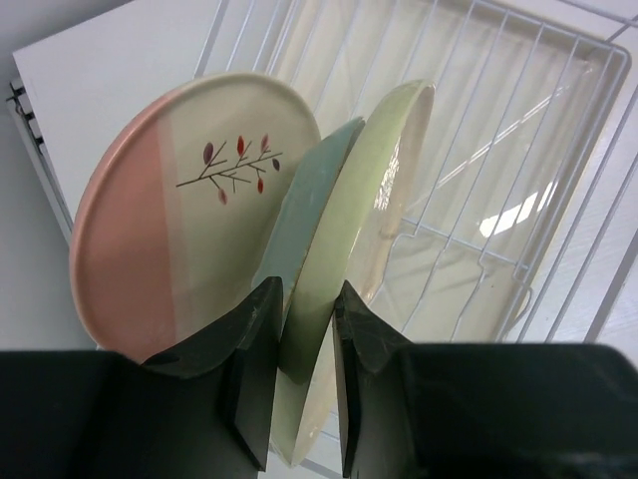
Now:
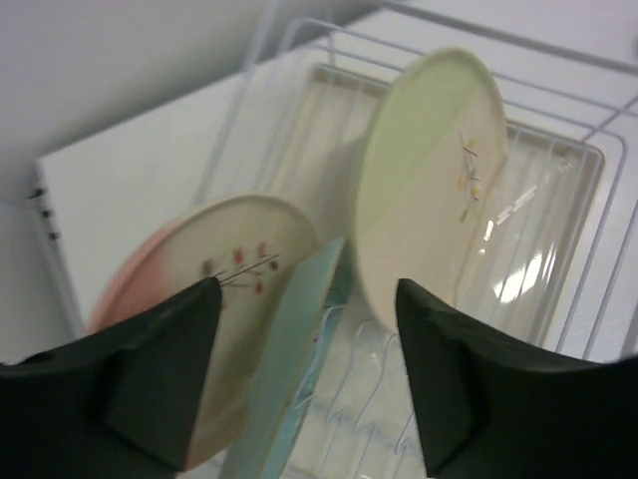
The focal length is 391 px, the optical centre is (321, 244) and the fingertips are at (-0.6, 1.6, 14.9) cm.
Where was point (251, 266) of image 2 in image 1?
[253, 161]
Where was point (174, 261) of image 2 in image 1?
[174, 139]
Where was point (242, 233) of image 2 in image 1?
[244, 119]
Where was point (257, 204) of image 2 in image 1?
[260, 88]
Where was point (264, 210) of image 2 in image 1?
[267, 96]
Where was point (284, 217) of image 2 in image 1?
[287, 108]
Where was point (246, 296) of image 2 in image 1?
[247, 193]
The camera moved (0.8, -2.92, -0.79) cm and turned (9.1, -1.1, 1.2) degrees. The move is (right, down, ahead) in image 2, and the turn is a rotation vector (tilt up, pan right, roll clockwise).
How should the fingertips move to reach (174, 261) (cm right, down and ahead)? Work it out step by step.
Match in image 1: (174, 139)
Lens distortion: small
Corrected for the turn = (174, 139) rotated by (-9.1, 1.1, -1.2) degrees = (185, 207)
Shift in y = 207 - 261 = -54 px
Pixels from centre = 207 - 244 = -37 px
Depth = (focal length · move down - pixels from centre · move ahead) / shift = (391 · (-2.92) - (-37) · (-0.79)) / (-54) = (-1141.72 - 29.23) / (-54) = -1170.95 / (-54) = 21.7 cm
Right of the camera = (x - centre x) · depth / focal length = (174 - 321) · 21.7 / 391 = -8.2 cm
Down from the camera = (y - centre y) · depth / focal length = (261 - 244) · 21.7 / 391 = 0.9 cm
Offset = (right, down, depth) - fingertips = (-8.2, 0.9, 21.7) - (-0.6, 1.6, 14.9) = (-7.6, -0.7, 6.8) cm
If I closed now, would that point be between the fingertips? no
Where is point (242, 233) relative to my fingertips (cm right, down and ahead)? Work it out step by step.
Match in image 1: (244, 119)
Lens distortion: small
Corrected for the turn = (244, 119) rotated by (-9.1, 1.1, -1.2) degrees = (253, 186)
Shift in y = 186 - 233 = -47 px
Pixels from centre = 186 - 244 = -58 px
Depth = (focal length · move down - pixels from centre · move ahead) / shift = (391 · (-2.92) - (-58) · (-0.79)) / (-47) = (-1141.72 - 45.82) / (-47) = -1187.54 / (-47) = 25.3 cm
Right of the camera = (x - centre x) · depth / focal length = (242 - 321) · 25.3 / 391 = -5.1 cm
Down from the camera = (y - centre y) · depth / focal length = (233 - 244) · 25.3 / 391 = -0.7 cm
Offset = (right, down, depth) - fingertips = (-5.1, -0.7, 25.3) - (-0.6, 1.6, 14.9) = (-4.5, -2.3, 10.4) cm
If I closed now, would that point be between the fingertips? no
